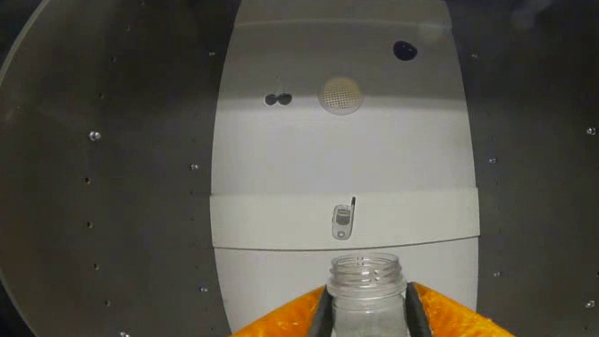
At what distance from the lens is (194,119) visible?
30.6cm

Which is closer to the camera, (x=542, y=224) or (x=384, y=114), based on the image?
(x=542, y=224)

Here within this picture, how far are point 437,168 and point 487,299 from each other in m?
0.20

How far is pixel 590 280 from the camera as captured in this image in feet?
0.35

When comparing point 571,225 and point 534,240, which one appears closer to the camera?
point 571,225

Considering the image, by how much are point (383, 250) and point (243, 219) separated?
0.17 metres

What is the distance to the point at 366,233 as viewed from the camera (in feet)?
1.02

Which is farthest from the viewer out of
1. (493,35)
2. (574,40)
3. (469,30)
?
(469,30)

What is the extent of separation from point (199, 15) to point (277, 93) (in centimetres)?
15.1

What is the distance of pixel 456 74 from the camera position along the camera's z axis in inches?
12.61

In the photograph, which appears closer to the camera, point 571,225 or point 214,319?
point 571,225

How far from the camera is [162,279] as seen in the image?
0.729ft

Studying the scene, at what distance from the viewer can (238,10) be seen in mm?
374

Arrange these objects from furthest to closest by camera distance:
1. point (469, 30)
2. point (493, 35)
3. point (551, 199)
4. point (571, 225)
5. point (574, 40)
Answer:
point (469, 30) > point (493, 35) > point (551, 199) > point (571, 225) > point (574, 40)

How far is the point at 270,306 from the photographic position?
326mm

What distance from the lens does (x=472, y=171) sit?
30.3 centimetres

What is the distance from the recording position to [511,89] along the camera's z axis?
0.21 meters

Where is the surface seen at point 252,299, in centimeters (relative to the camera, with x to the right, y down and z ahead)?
(-7.0, 18.5, 32.9)

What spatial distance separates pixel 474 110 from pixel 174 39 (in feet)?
1.16

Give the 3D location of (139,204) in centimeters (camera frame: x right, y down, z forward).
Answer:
(-13.4, 3.3, 20.7)

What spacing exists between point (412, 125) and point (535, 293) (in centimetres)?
25.7

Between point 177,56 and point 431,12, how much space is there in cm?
35.4

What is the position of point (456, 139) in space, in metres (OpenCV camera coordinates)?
(0.191, -0.040, 0.311)
